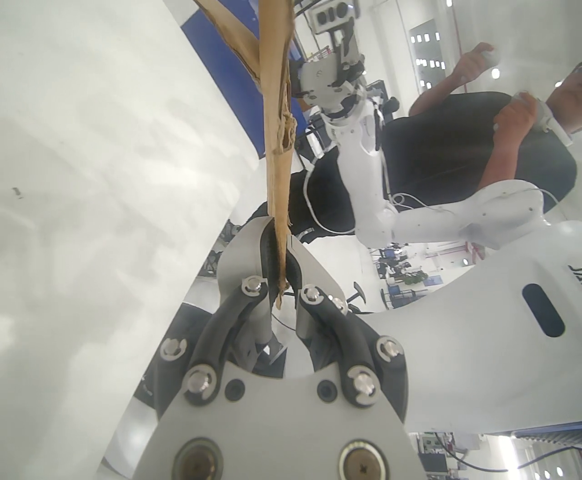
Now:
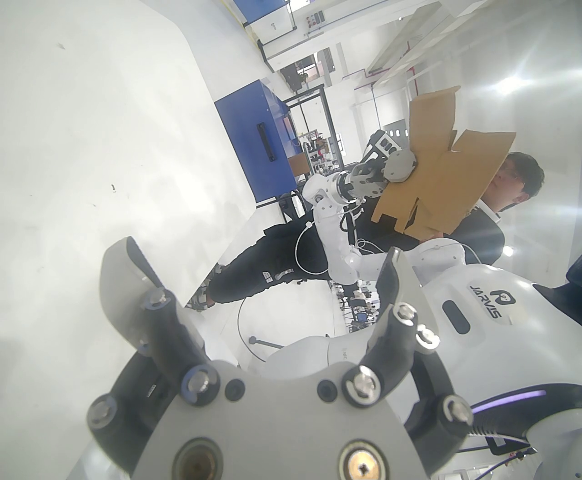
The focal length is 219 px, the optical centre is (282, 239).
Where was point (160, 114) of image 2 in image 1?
[85, 55]
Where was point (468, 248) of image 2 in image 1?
[547, 195]
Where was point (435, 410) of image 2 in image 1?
on the gripper
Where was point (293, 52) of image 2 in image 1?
out of view
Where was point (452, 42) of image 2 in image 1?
out of view
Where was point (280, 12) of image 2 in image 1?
out of view
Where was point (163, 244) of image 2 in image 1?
[118, 252]
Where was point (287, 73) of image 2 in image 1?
out of view
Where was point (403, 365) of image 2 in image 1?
on the gripper
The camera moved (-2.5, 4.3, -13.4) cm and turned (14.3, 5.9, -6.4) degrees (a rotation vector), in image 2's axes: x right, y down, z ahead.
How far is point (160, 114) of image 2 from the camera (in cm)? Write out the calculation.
Same point in image 1: (85, 55)
Lens distortion: too large to triangulate
Depth ≈ 43.4 cm
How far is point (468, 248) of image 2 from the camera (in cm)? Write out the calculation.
Same point in image 1: (547, 195)
Lens distortion: too large to triangulate
Depth ≈ 57.3 cm
